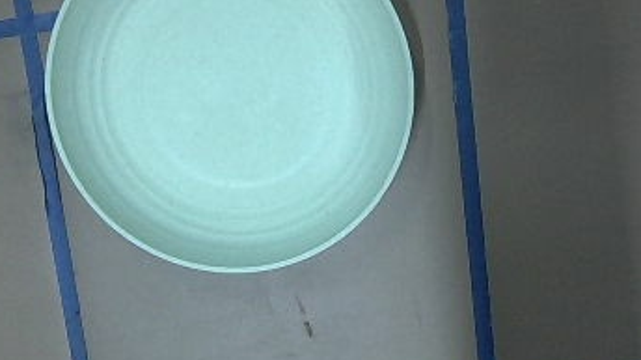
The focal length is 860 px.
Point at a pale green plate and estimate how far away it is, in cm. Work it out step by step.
Pixel: (231, 92)
Edge pixels: (47, 87), (412, 87)
Size in the image = 412 - 47 = 365 px
Physical size ~ 19.9 cm
Depth = focal length * physical size / size in the image = 860 * 19.9 / 365 = 46.9 cm
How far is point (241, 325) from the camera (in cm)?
51.2
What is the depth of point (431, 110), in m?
0.489
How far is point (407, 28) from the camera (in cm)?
48.2
